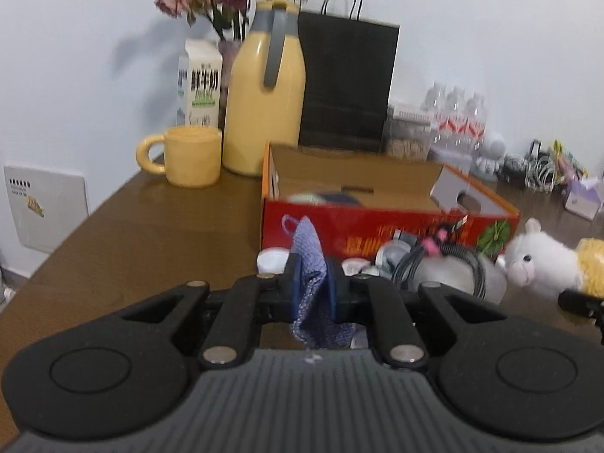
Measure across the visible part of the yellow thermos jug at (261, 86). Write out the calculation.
Actual size ≈ 13.2 cm
Endpoints: (229, 83), (304, 92)
Size in the image = √((304 - 229)² + (92 - 83)²) = 76 px
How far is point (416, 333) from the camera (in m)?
0.067
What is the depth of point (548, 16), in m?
0.708
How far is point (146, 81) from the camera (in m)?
0.722
